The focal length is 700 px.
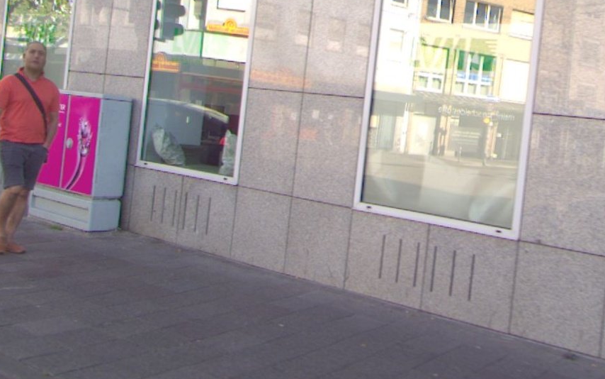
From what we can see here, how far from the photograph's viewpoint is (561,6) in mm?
4500

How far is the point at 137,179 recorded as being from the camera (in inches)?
296

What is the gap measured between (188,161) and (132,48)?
126 centimetres

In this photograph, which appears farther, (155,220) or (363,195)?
(155,220)

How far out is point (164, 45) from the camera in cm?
756

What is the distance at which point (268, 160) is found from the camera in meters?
6.34

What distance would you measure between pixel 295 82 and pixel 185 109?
6.90ft

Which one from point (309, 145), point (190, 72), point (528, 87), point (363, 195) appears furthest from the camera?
point (190, 72)

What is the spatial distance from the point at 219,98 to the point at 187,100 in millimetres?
4617

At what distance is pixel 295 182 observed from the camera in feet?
20.0

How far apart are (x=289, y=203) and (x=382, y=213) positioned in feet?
3.26

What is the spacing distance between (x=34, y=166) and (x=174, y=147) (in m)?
1.34

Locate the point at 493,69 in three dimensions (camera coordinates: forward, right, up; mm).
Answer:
(4940, 1389, 841)

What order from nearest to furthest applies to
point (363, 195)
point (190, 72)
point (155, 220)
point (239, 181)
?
point (363, 195)
point (239, 181)
point (155, 220)
point (190, 72)

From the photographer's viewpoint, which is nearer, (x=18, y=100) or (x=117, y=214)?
(x=18, y=100)

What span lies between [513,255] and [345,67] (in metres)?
2.07

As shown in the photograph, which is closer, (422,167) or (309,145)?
(422,167)

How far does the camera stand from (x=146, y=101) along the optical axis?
24.4 feet

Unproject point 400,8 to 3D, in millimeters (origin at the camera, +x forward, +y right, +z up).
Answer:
(5813, 823, 1474)

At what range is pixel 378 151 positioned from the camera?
19.0ft

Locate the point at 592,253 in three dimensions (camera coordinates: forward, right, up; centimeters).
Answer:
(440, 191, -42)

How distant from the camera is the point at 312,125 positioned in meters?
5.98

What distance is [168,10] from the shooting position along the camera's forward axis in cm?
756
